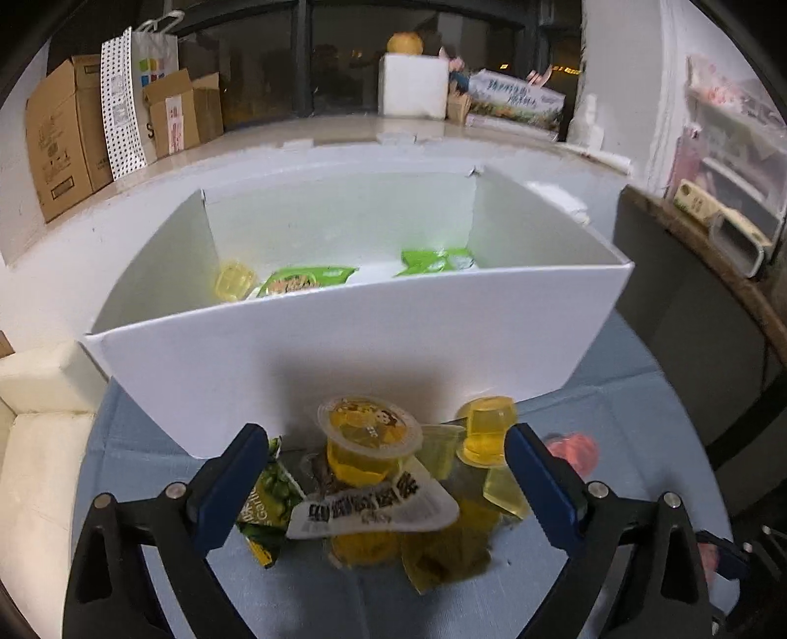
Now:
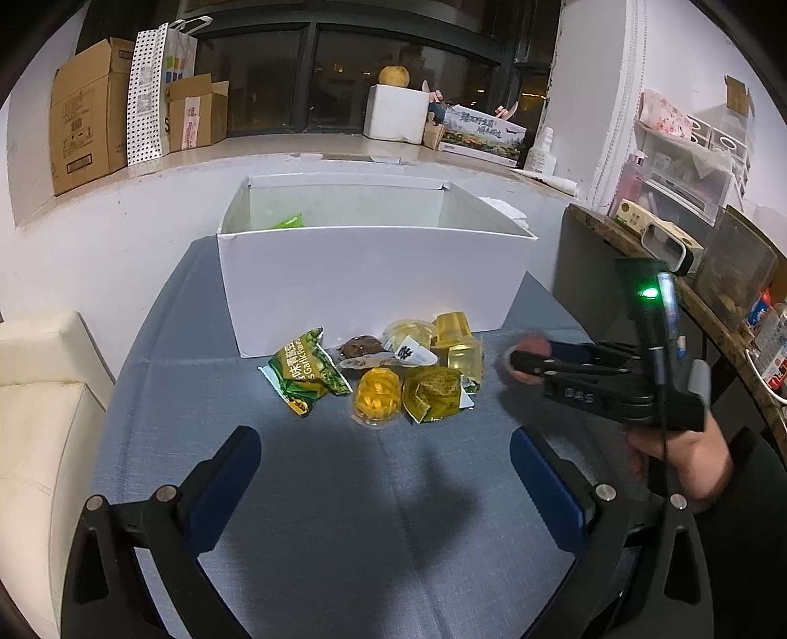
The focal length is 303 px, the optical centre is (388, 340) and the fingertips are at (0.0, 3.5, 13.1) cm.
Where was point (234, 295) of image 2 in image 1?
[145, 401]
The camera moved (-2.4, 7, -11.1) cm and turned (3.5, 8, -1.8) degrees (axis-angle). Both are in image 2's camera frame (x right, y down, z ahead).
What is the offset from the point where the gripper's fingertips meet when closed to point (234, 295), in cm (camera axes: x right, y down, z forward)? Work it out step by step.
Match in image 1: (145, 401)
Lens distortion: too large to triangulate
Depth ≈ 20.8 cm
Right of the camera ≈ -11.7 cm
Down from the camera ≈ -3.4 cm
Offset = (right, down, depth) - fingertips = (-11.7, -3.4, 20.8) - (0.0, 3.5, 13.1) = (-11.7, -6.9, 7.7) cm
Is that point where the fingertips would close? no
